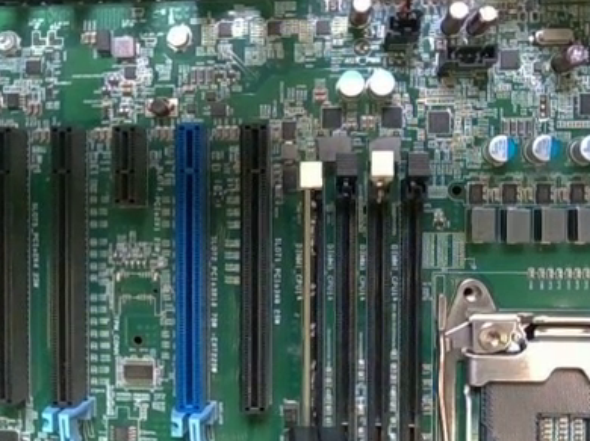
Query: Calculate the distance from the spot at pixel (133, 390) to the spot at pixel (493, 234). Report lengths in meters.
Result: 0.125 meters
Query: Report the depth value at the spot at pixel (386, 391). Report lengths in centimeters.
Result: 18.8 centimeters
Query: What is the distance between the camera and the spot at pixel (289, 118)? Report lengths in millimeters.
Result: 192 millimeters
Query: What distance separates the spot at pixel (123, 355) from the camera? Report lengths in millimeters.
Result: 195 millimeters
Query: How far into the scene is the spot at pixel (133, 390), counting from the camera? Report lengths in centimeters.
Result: 19.4 centimeters
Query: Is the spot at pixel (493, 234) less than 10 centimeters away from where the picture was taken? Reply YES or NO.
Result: NO
